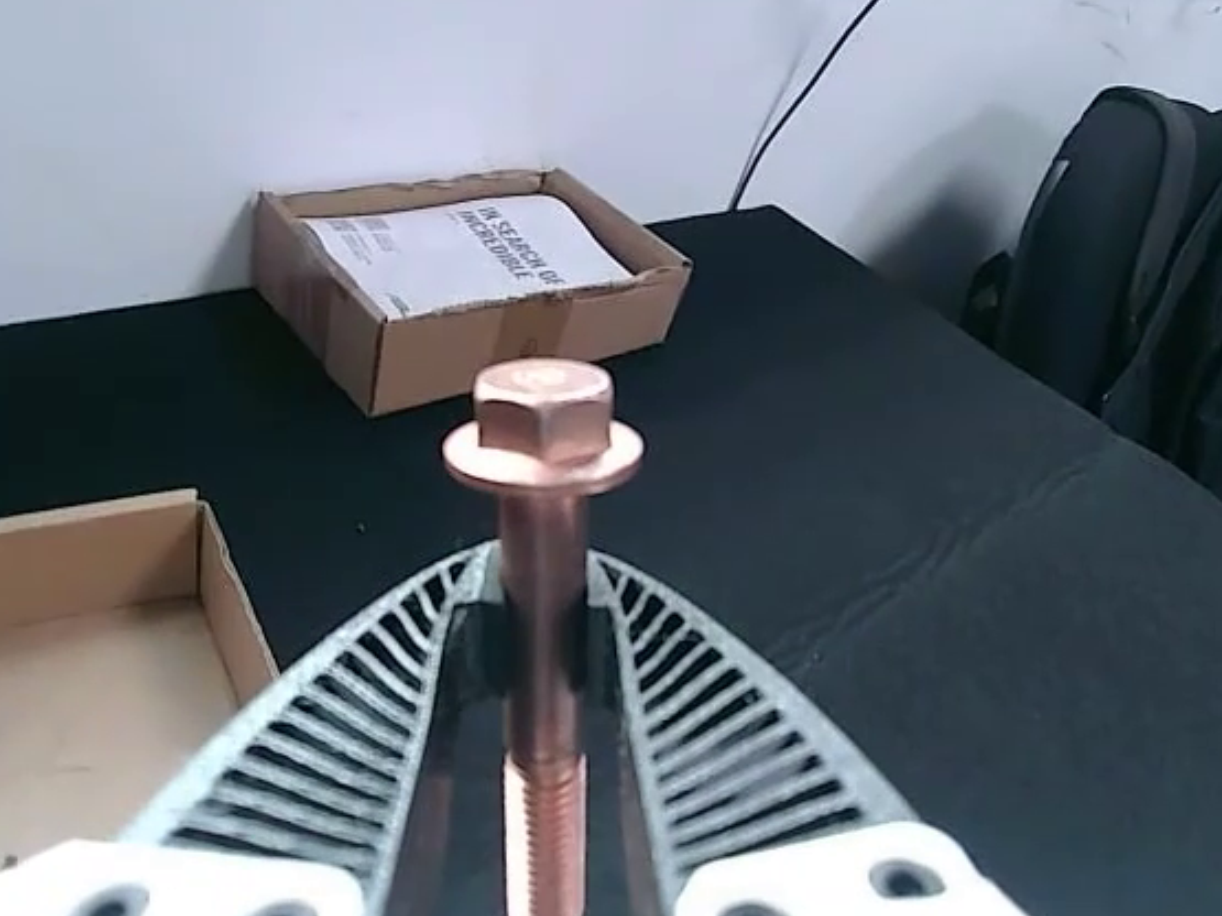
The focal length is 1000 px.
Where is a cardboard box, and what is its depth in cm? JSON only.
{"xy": [395, 364], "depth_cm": 42.2}
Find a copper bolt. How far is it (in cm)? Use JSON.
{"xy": [542, 445], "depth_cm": 10.9}
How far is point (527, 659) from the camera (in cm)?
11.9
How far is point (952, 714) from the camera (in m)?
0.41
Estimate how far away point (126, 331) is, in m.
0.43
